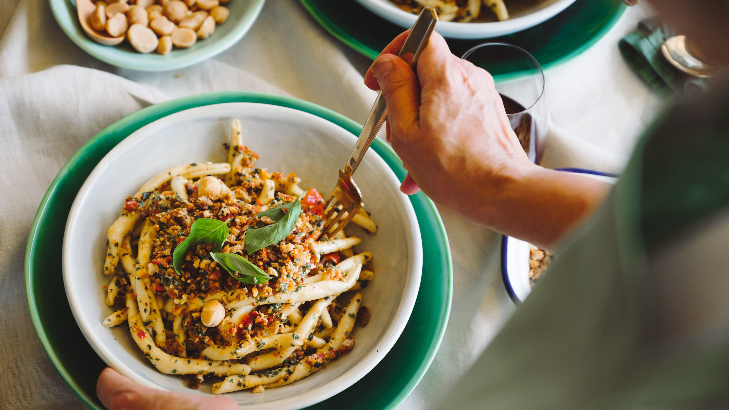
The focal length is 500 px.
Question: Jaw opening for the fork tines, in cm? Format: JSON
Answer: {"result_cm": 2.3}

